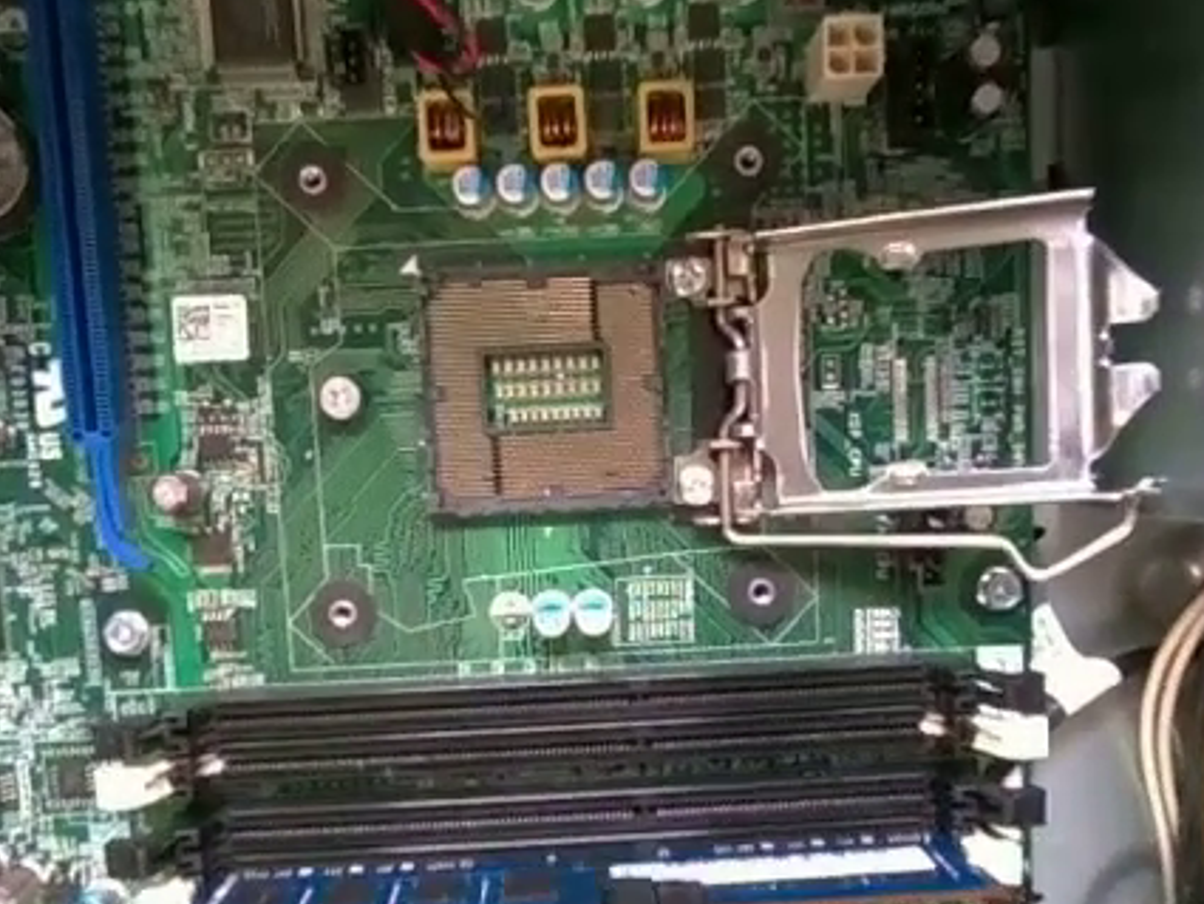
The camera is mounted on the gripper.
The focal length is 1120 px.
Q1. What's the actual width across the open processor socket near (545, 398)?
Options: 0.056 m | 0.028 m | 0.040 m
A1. 0.040 m

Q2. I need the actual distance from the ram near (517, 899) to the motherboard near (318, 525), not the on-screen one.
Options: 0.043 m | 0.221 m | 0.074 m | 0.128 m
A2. 0.074 m

